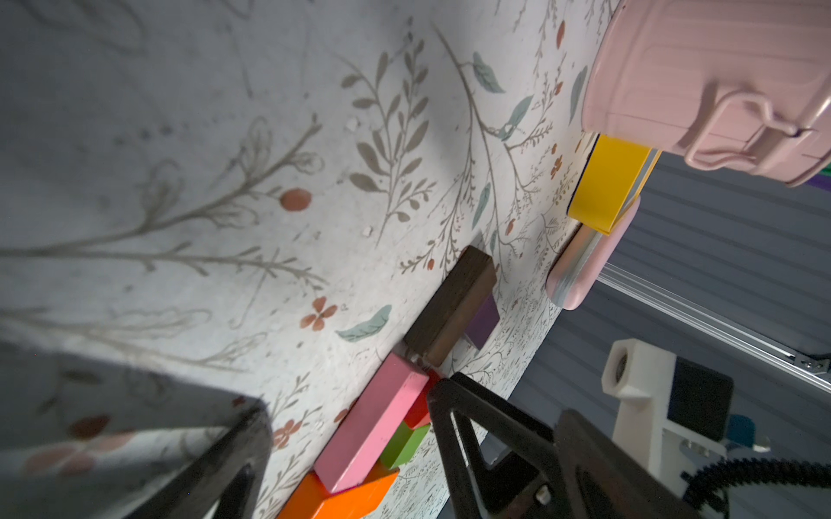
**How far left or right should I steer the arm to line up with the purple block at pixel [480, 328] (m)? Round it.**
0.04 metres right

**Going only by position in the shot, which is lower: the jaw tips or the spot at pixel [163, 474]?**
the spot at pixel [163, 474]

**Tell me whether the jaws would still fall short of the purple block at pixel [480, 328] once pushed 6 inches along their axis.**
nope

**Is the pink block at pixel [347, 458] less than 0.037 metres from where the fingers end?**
nope

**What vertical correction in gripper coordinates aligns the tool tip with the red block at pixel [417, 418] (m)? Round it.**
0.06 metres down

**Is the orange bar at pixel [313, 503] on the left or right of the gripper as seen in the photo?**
left

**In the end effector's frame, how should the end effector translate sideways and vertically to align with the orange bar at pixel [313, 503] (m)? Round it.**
0.04 metres left, 0.06 metres down

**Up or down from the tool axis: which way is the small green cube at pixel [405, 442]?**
down

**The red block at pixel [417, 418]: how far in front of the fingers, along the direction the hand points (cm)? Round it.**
4 centimetres

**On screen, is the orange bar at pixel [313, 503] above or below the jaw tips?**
below

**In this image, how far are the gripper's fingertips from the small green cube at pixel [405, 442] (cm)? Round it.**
10 centimetres

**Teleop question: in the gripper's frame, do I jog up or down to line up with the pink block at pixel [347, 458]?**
down

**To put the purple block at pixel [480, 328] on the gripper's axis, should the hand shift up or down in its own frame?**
down

